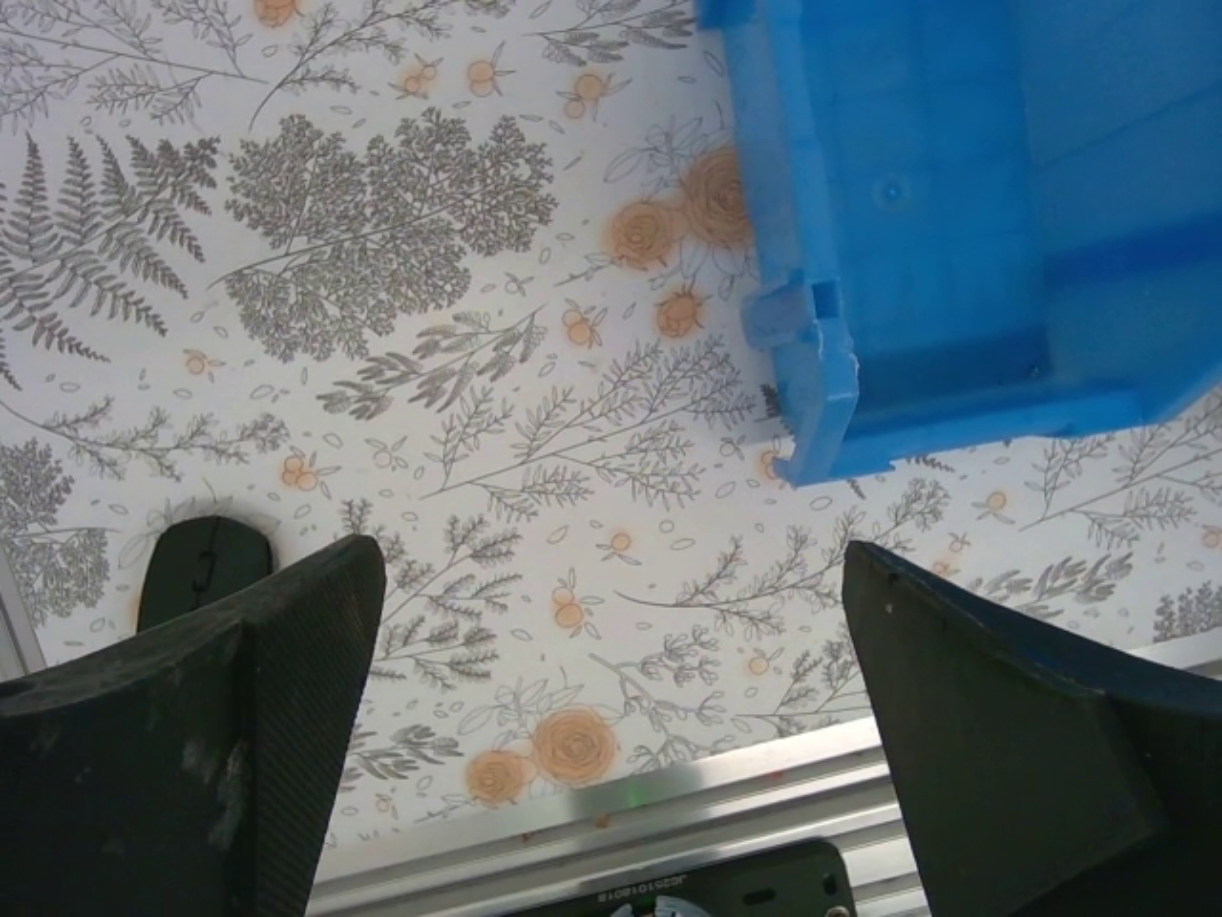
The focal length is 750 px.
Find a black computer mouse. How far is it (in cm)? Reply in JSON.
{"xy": [205, 558], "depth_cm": 33.1}
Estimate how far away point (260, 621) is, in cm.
9.5
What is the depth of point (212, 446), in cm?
34.4
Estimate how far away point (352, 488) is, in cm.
34.8
